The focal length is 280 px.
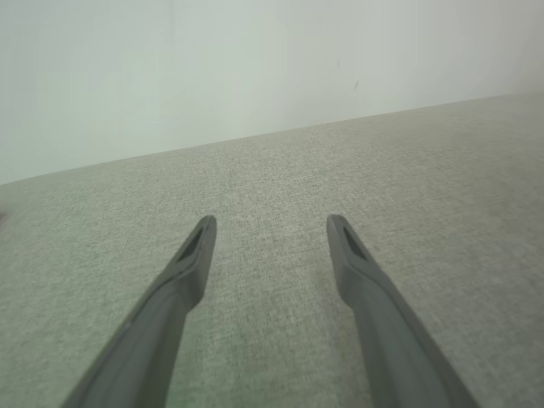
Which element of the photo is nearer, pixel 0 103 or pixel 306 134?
pixel 306 134

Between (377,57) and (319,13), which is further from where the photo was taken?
(377,57)

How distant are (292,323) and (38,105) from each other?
47.2 cm

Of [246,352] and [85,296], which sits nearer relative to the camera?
[246,352]

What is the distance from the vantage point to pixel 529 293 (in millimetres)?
102

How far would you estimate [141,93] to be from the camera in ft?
1.30

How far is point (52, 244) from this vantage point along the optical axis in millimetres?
158

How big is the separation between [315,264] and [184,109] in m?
0.38

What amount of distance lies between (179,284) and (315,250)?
0.07 meters

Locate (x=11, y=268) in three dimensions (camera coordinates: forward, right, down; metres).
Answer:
(0.145, -0.146, 0.036)

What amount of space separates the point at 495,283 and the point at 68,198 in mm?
270

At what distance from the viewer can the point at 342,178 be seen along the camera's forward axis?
0.18 m

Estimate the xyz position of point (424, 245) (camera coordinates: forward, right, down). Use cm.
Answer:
(12.6, 7.0, 1.9)

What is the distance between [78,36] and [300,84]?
30.9cm

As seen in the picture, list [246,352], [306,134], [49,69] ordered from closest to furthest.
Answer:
[246,352]
[306,134]
[49,69]

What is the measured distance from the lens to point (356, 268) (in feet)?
0.28

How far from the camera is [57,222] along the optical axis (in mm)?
179

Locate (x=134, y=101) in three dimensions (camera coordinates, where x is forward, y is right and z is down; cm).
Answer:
(40.1, -20.1, -15.0)

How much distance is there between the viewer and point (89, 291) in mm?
124

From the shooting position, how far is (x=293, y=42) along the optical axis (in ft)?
1.33

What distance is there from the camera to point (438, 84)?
0.49 meters

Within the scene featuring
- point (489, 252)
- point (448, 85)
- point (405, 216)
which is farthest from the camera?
point (448, 85)

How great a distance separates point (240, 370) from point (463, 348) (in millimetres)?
76
